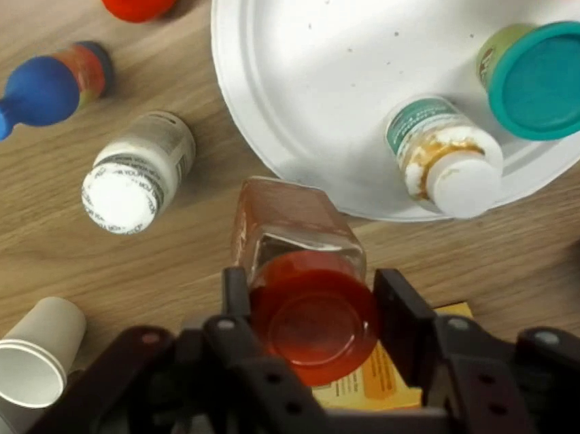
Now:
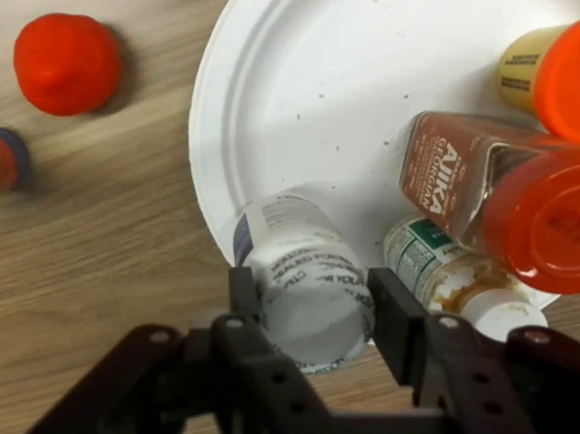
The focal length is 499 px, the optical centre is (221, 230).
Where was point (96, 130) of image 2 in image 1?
[166, 36]
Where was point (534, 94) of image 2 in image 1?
out of view
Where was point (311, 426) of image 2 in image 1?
on the gripper
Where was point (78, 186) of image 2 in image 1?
[155, 89]
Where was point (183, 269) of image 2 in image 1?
[250, 158]
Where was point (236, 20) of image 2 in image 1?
out of view
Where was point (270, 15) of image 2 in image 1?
out of view
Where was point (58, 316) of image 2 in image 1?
hidden
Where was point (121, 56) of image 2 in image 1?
out of view
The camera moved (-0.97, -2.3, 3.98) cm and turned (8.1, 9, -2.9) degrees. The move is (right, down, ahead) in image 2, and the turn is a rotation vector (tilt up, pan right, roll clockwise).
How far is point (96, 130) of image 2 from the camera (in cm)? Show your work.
Match in image 1: (166, 36)
Lens distortion: small
With the camera's turn undone = (166, 36) rotated by (-8.1, -9, 2.9) degrees = (97, 105)
Disparity in y = 105 - 130 = -25 px
Pixels from centre = 105 - 230 = -125 px
Depth = (focal length × move down - pixels from centre × move ahead) / disparity = (499 × (-2.3) - (-125) × 3.98) / (-25) = (-1147.7 - (-497.5)) / (-25) = -650.2 / (-25) = 26.0 cm
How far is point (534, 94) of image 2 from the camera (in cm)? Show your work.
Match in image 1: out of view, so can't triangulate
Depth ≈ 19.3 cm
